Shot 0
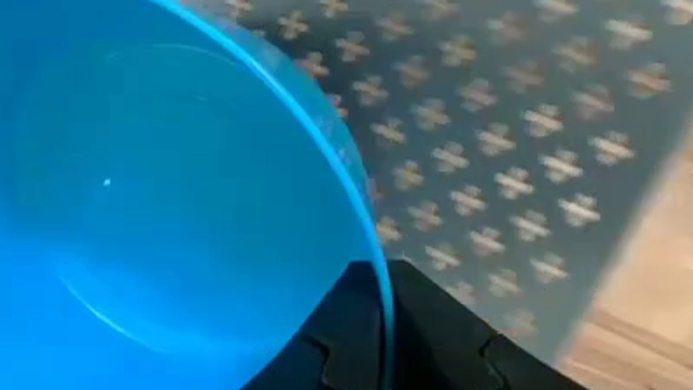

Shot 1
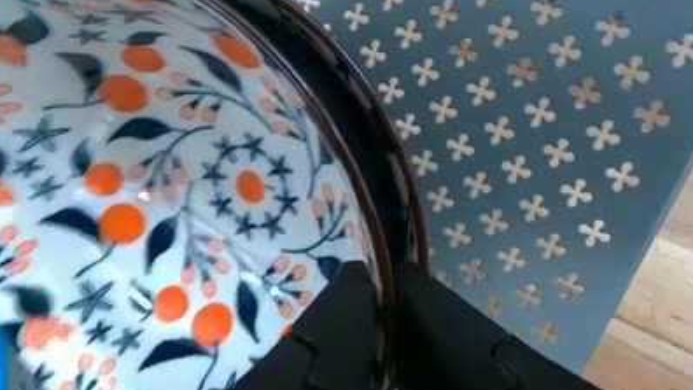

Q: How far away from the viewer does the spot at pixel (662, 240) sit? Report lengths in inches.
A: around 10.5 inches
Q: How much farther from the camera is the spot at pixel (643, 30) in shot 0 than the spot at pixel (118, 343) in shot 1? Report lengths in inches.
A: 3.4 inches
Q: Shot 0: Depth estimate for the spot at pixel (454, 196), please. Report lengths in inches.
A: around 11.0 inches
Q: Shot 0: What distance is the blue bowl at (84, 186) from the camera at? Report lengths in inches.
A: around 5.7 inches
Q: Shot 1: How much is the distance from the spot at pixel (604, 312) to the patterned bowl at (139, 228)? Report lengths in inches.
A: around 5.0 inches
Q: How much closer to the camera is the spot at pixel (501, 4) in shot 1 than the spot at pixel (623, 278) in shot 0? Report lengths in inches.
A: 5.0 inches
